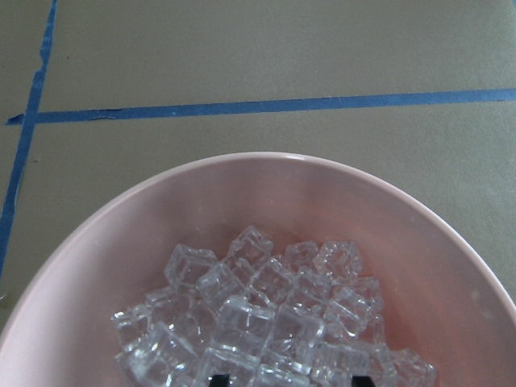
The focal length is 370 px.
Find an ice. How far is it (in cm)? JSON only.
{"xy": [189, 264], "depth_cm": 20.5}
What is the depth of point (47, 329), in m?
0.159
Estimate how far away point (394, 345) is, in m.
0.197
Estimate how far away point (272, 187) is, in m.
0.181
